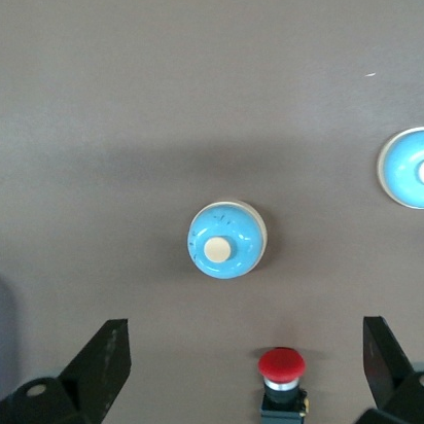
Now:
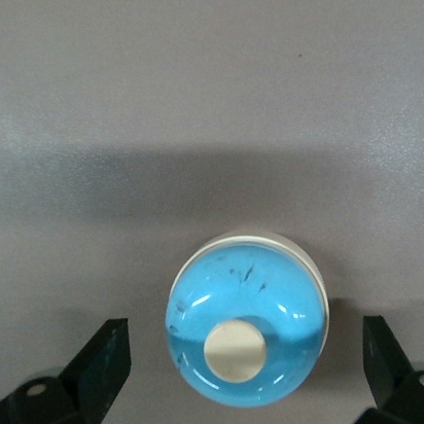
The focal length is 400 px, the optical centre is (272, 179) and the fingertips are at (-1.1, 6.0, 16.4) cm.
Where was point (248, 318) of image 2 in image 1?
[222, 236]
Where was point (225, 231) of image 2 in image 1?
[212, 198]
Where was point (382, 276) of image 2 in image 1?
[292, 219]
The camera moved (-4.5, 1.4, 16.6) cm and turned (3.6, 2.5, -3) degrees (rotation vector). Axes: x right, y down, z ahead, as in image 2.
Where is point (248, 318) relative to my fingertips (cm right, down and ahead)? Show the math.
In image 1: (222, 236)
Lens distortion: small
Corrected for the turn = (222, 236) rotated by (-3.6, -2.5, 3) degrees = (200, 259)
Shift in y = 259 − 318 = -59 px
Pixels from centre = 259 − 179 = 80 px
Depth = (focal length × move down − pixels from centre × move ahead) ÷ shift = (400 × 1.4 − 80 × 16.6) ÷ (-59) = (560 − 1328) ÷ (-59) = -768 ÷ (-59) = 13.0 cm
Right of the camera = (x − centre x) × depth ÷ focal length = (248 − 272) × 13.0 ÷ 400 = -0.8 cm
Down from the camera = (y − centre y) × depth ÷ focal length = (318 − 179) × 13.0 ÷ 400 = 4.5 cm
From the fingertips = (right, down, depth) − fingertips = (-0.8, 4.5, 13.0) − (-1.1, 6.0, 16.4) = (0.3, -1.5, -3.4) cm
Between the fingers? maybe
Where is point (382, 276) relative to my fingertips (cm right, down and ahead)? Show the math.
In image 1: (292, 219)
Lens distortion: small
Corrected for the turn = (292, 219) rotated by (-3.6, -2.5, 3) degrees = (272, 245)
Shift in x = 272 − 382 = -110 px
Pixels from centre = 272 − 272 = 0 px
Depth = (focal length × move right − pixels from centre × move ahead) ÷ shift = (400 × (-4.5) − 0 × 16.6) ÷ (-110) = (-1800 − 0) ÷ (-110) = -1800 ÷ (-110) = 16.4 cm
Right of the camera = (x − centre x) × depth ÷ focal length = (382 − 272) × 16.4 ÷ 400 = 4.5 cm
Down from the camera = (y − centre y) × depth ÷ focal length = (276 − 179) × 16.4 ÷ 400 = 4.0 cm
From the fingertips = (right, down, depth) − fingertips = (4.5, 4.0, 16.4) − (-1.1, 6.0, 16.4) = (5.6, -2.0, 0.0) cm
Between the fingers? no
